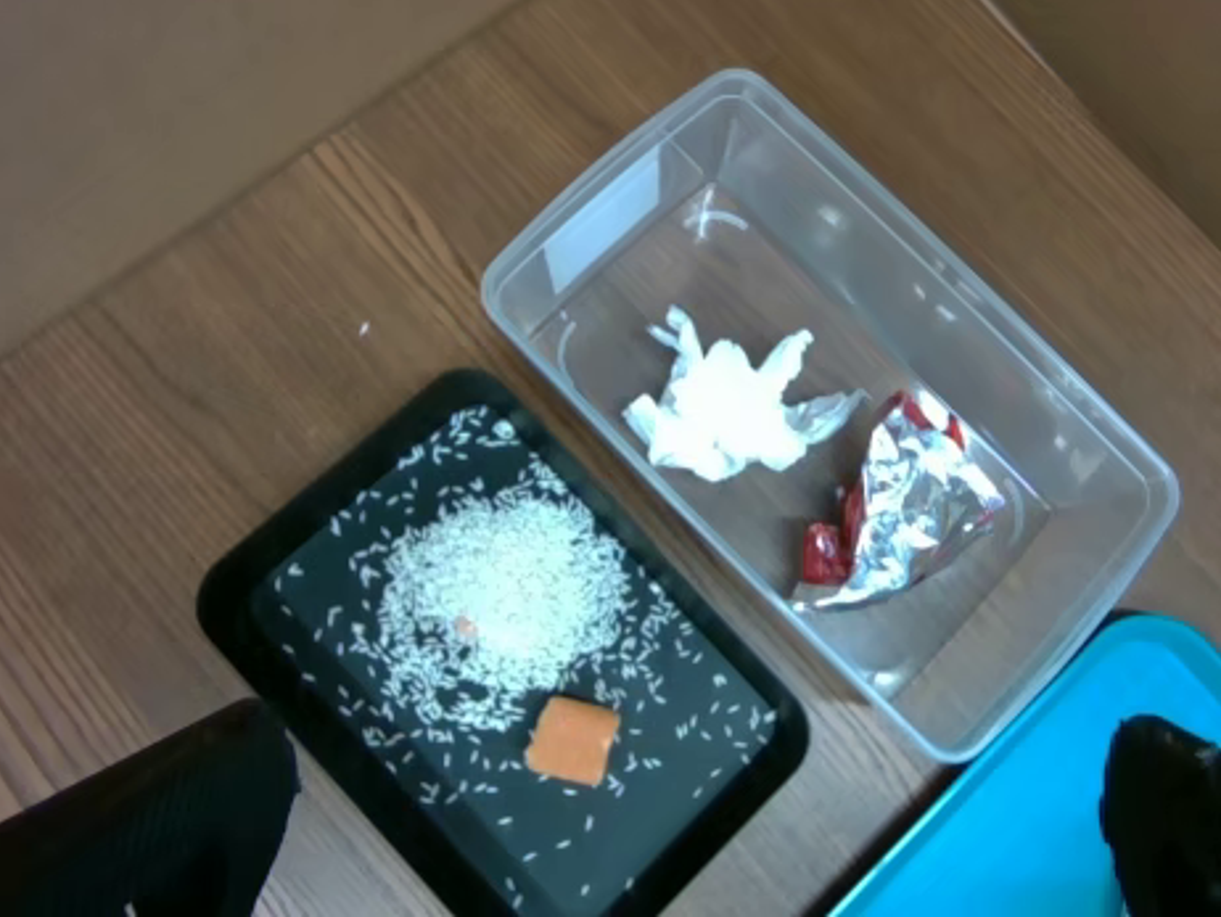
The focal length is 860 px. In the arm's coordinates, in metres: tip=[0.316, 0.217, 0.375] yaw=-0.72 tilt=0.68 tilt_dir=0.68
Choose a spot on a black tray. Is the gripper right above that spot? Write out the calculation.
Black tray: at (625, 836)
Going straight down, the gripper lands at: (601, 649)
Offset right in the picture ≈ 0.015 m
Offset up in the picture ≈ -0.096 m
Picture right, in the arm's axes = (cos(yaw), sin(yaw)) = (cos(-0.72), sin(-0.72)) = (0.752, -0.659)
Picture up, in the arm's axes = (-sin(yaw), cos(yaw)) = (0.659, 0.752)
Move = offset right · picture right + offset up · picture up = 0.015 · (0.752, -0.659) + (-0.096) · (0.659, 0.752) = (-0.052, -0.082) m
New position = tip + move = (0.316, 0.217) + (-0.052, -0.082) = (0.264, 0.135) m
Distance to move = √((-0.052)² + (-0.082)²) = 0.097 m
Lined up (within 0.02 m)? 0.097 ≥ 0.02, so no
